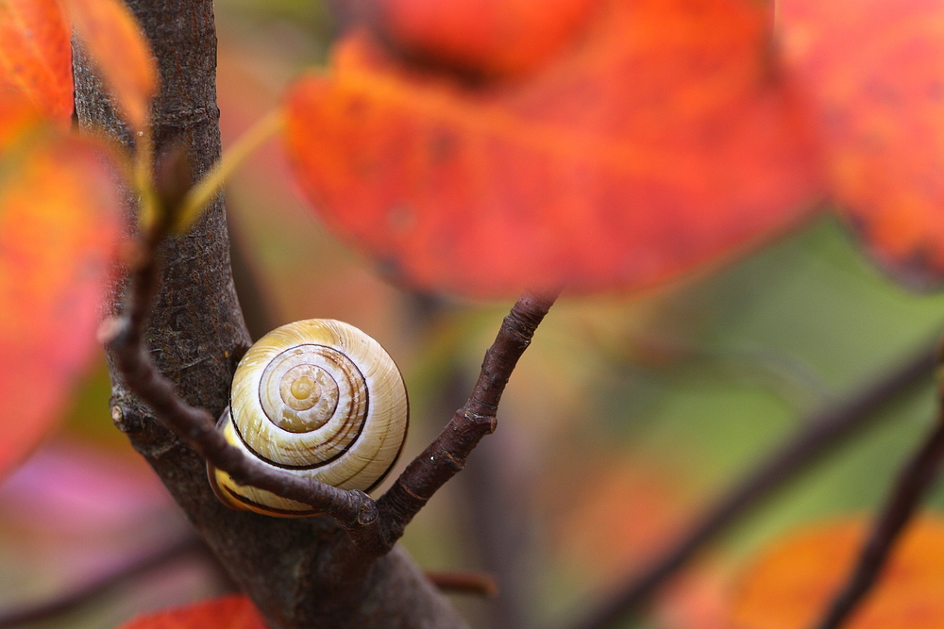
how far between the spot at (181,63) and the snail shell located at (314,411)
3.5 cm
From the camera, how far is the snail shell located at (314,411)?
11.9 cm
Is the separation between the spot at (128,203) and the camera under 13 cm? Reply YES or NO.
YES
